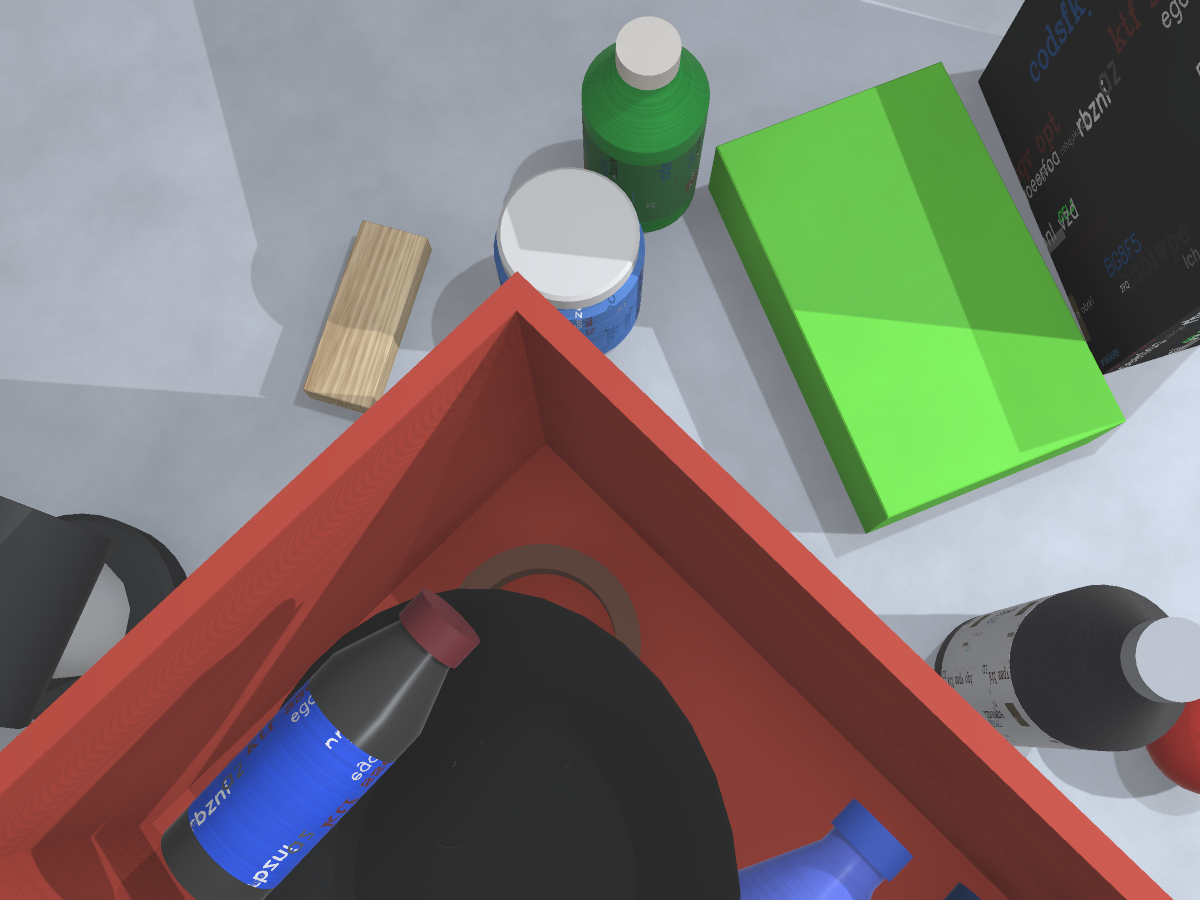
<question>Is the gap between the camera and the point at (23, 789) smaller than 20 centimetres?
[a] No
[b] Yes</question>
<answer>a</answer>
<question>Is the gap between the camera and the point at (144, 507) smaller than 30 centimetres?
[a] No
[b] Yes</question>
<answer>a</answer>
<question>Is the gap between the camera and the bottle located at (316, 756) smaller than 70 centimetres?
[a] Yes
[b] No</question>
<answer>a</answer>
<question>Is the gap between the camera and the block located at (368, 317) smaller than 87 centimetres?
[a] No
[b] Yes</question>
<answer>b</answer>
